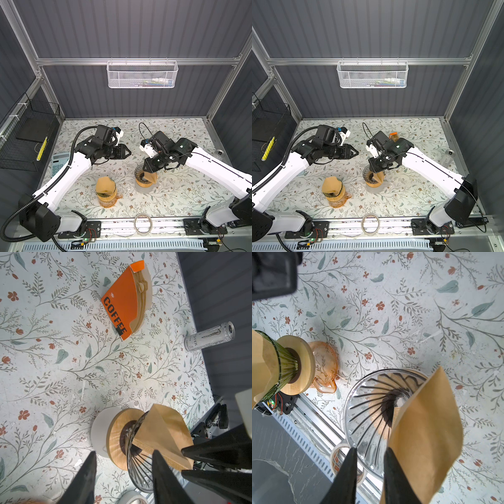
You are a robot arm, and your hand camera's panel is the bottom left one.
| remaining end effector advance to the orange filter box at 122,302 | 29 cm |
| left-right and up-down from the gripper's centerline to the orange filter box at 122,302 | right by 0 cm, up by 9 cm |
